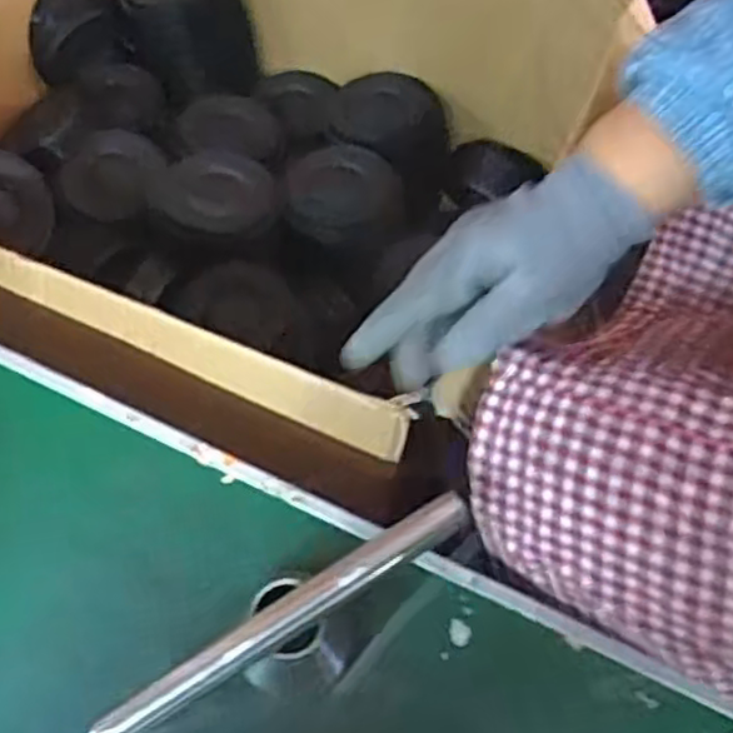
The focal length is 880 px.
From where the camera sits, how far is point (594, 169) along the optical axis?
18.15 inches

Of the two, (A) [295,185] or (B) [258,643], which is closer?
(B) [258,643]

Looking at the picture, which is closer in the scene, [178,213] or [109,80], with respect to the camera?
[178,213]

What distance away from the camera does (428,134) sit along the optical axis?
95.0 cm

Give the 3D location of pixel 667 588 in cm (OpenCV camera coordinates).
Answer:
(14.3, 10.5, 45.1)

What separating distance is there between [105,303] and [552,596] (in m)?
0.346

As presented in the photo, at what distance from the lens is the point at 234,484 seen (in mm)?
517

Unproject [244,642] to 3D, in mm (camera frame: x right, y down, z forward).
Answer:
(-58, 128, 421)

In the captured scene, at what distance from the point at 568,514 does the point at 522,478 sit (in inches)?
1.18

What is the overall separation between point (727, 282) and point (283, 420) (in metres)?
0.321

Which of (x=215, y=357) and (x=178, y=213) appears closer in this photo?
(x=215, y=357)

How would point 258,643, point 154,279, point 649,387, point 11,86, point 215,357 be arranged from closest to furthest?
point 258,643 < point 649,387 < point 215,357 < point 154,279 < point 11,86

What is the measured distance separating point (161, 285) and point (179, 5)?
1.255 ft

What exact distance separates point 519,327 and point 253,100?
638 mm

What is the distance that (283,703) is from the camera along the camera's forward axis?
18.48 inches

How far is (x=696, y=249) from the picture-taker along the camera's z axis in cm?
63.3

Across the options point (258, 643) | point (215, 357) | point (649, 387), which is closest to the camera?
point (258, 643)

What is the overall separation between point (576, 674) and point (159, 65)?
80.3 centimetres

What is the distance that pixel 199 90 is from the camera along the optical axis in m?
1.022

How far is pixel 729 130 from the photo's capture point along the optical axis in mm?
433

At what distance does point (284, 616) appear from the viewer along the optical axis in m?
0.429

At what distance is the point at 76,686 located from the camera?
0.475 m

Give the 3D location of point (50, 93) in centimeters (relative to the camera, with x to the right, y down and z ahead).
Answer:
(-36.3, -31.4, 95.7)
